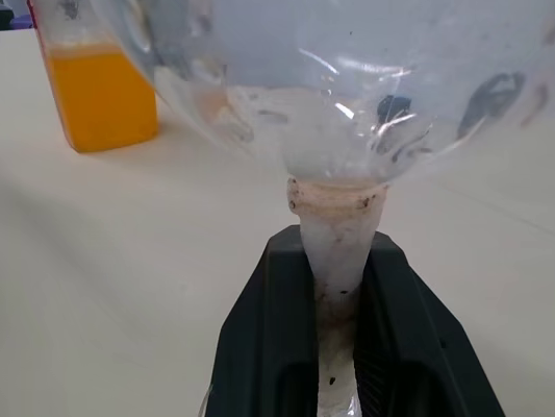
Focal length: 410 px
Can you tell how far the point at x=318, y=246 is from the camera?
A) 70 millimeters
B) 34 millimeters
A)
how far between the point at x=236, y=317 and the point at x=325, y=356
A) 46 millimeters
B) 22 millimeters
B)
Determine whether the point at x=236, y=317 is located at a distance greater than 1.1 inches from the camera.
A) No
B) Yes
B)
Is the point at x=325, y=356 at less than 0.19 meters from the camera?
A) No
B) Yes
B)
